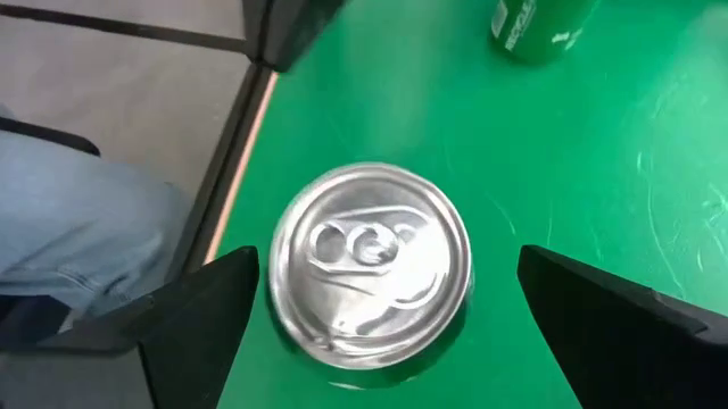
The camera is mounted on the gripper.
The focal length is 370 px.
What depth does the camera see the green can at pixel (x=372, y=264) at? Report lengths in millimetres.
Answer:
98 mm
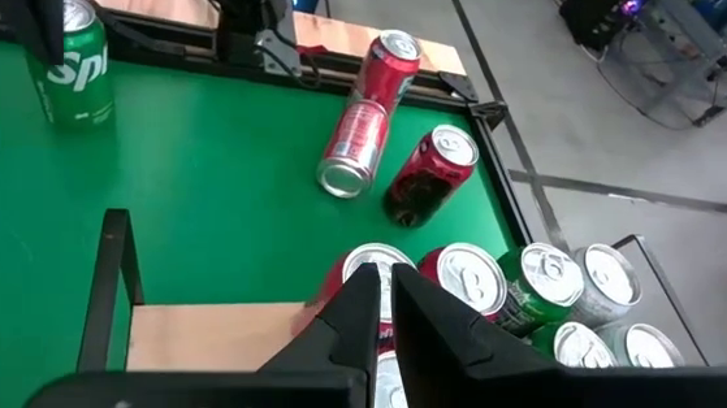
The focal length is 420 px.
What depth does the camera see pixel (x=103, y=211) at? Report lengths in millimetres.
Answer:
393 mm
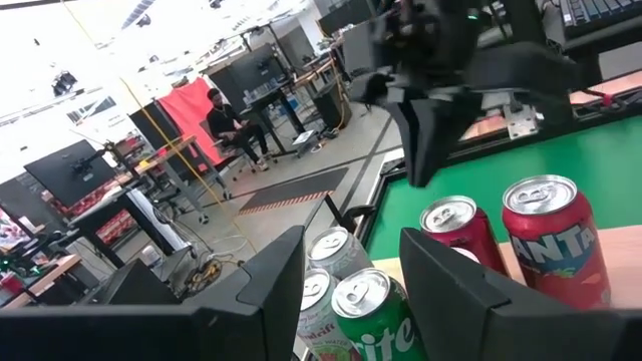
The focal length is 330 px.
What depth does the camera see the green can at pixel (x=376, y=316) at? Report lengths in millimetres.
Answer:
251 mm
